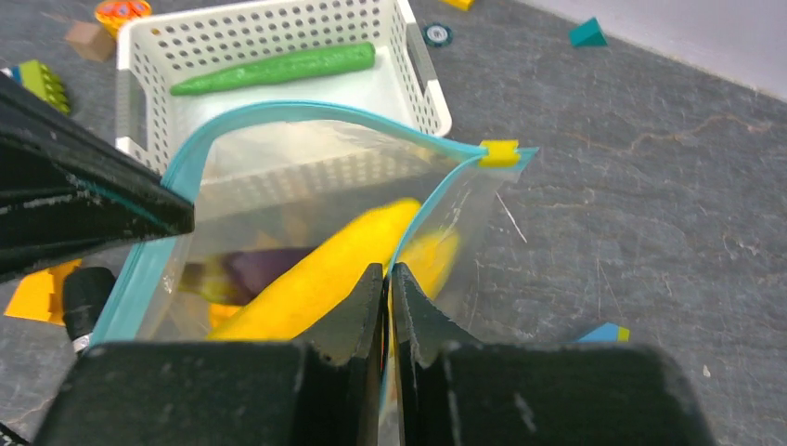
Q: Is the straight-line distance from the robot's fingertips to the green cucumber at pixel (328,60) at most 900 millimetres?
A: Yes.
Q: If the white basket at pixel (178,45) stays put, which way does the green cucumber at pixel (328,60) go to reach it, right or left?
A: left
